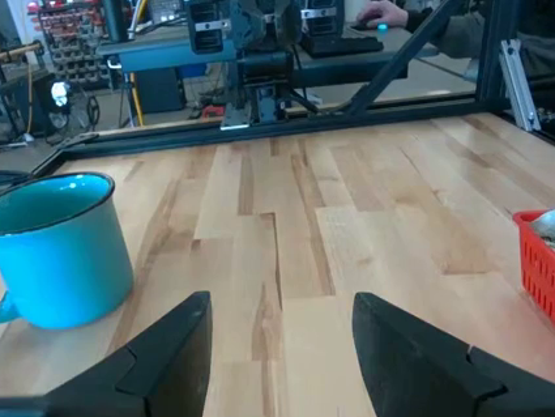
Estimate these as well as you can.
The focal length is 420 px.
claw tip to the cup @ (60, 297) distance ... 24.4 cm
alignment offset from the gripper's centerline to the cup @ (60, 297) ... 14.5 cm to the left / 9.0 cm down
